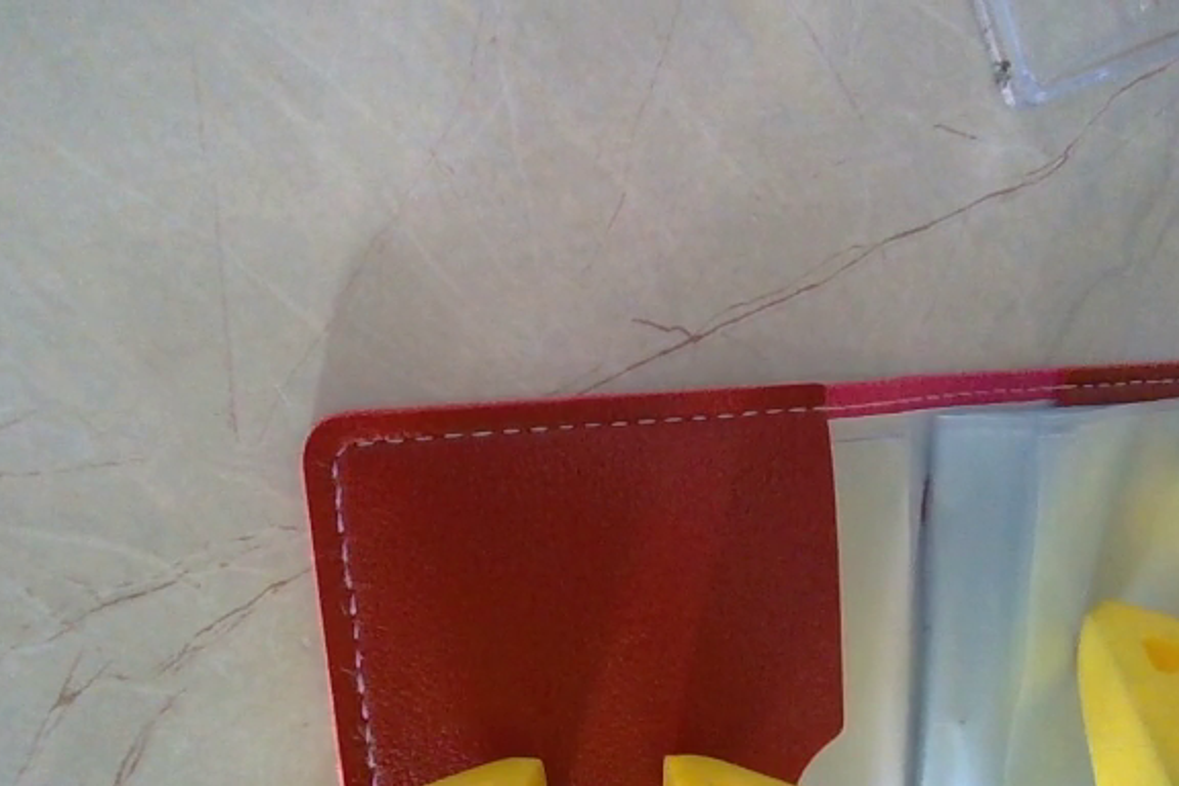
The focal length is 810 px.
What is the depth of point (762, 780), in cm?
8.2
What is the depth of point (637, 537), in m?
0.094
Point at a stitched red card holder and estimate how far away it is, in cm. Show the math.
Position in the image: (586, 584)
Opposite edges: (335, 708), (839, 676)
Size in the image = √((839 - 335)² + (708 - 676)²) = 505 px
Real size ≈ 6.3 cm
Distance = focal length × real size / size in the image = 810 × 6.3 / 505 = 10.1 cm
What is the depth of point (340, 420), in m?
0.083
